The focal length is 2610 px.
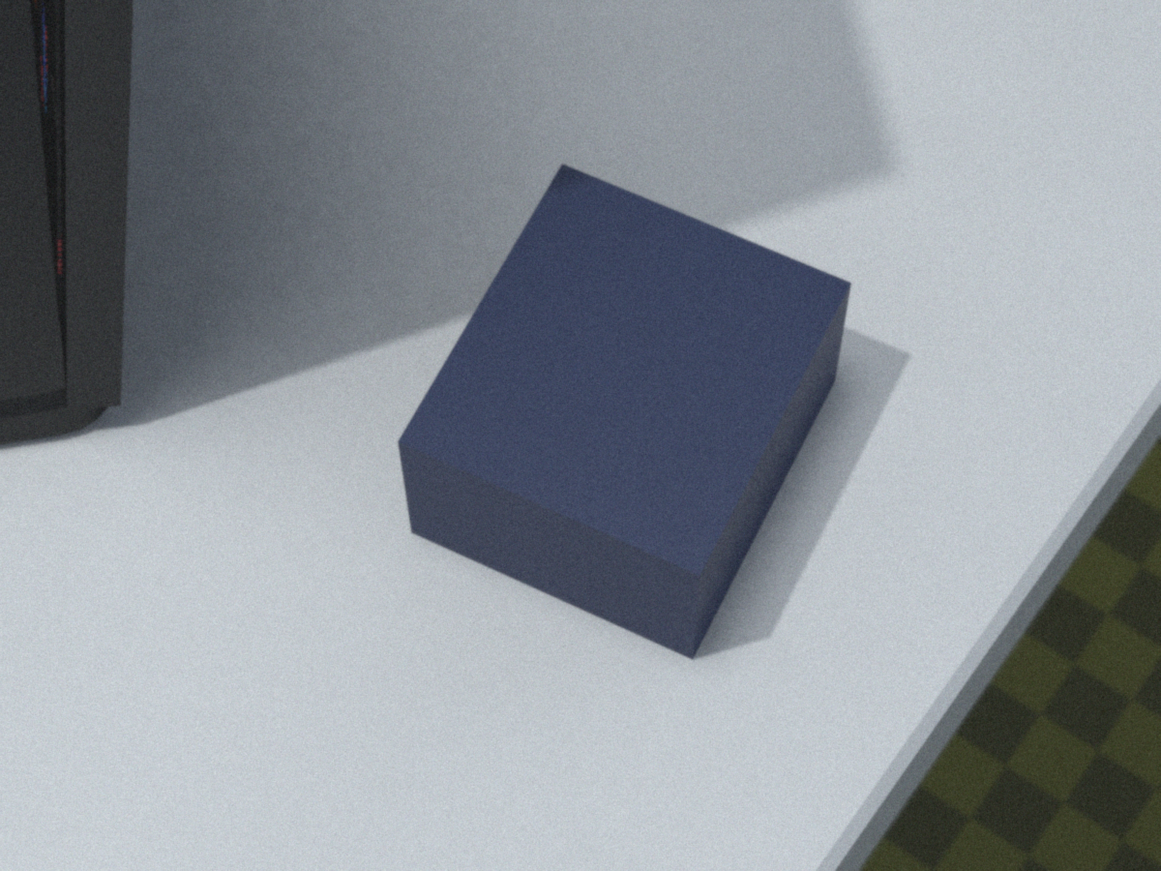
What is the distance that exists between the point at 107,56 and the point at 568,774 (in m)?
0.124

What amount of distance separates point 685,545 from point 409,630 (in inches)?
1.97

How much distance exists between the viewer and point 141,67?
1.421 feet

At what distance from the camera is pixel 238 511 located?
1.297 ft

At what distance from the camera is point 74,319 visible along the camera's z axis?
371 mm

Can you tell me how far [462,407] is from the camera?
369 millimetres

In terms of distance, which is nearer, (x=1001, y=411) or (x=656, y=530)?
(x=656, y=530)

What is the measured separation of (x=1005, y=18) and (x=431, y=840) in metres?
0.170

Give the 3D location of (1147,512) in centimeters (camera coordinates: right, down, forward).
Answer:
(28.4, 3.9, 130.7)

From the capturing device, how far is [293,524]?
0.394 meters

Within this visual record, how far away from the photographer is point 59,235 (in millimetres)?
367

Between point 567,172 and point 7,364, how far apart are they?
0.089 m

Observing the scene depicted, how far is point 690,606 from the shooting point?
36.7 centimetres

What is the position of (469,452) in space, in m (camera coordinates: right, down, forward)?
(-0.016, 0.002, 0.366)

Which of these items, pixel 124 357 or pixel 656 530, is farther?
pixel 124 357

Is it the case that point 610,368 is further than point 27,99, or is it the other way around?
point 27,99

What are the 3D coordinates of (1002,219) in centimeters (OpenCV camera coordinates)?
(6.8, -3.5, 41.8)

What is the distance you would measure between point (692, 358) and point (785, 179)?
0.061 meters

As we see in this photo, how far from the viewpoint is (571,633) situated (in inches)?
15.19

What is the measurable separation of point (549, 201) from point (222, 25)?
83mm

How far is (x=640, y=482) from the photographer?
36.4 centimetres
